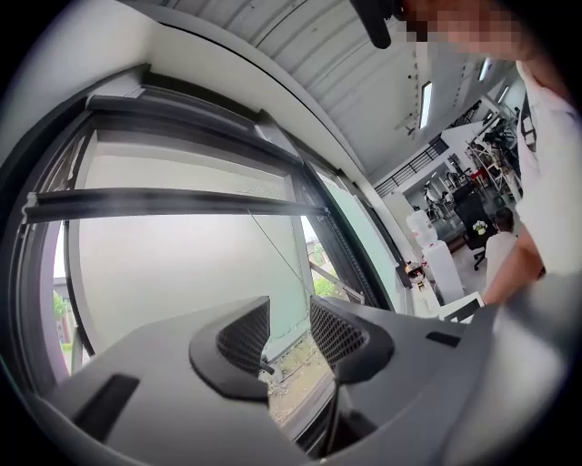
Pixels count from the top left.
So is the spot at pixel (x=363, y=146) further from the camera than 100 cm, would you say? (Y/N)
Y
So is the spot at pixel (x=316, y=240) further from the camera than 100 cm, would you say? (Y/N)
N
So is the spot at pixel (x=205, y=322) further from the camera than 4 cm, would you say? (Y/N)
Y
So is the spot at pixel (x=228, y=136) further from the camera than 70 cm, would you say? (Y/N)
N
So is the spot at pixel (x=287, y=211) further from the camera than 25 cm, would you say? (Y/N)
Y
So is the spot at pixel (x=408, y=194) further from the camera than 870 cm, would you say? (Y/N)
N
